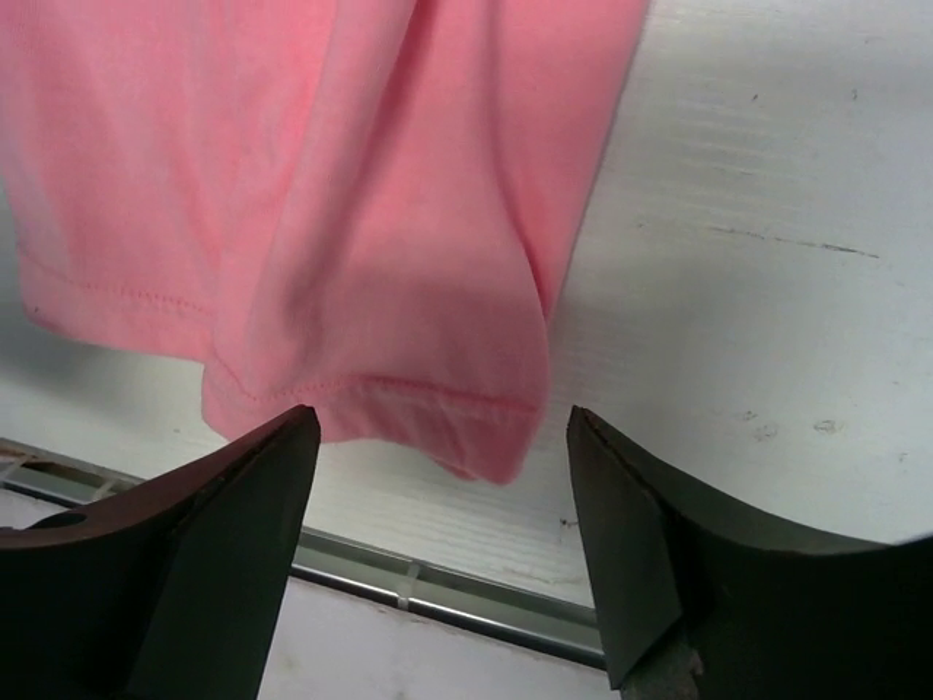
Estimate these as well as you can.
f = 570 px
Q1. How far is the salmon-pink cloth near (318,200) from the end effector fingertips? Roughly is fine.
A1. 6 centimeters

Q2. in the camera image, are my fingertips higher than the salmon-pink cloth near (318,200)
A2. no

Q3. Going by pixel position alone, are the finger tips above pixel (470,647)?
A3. yes

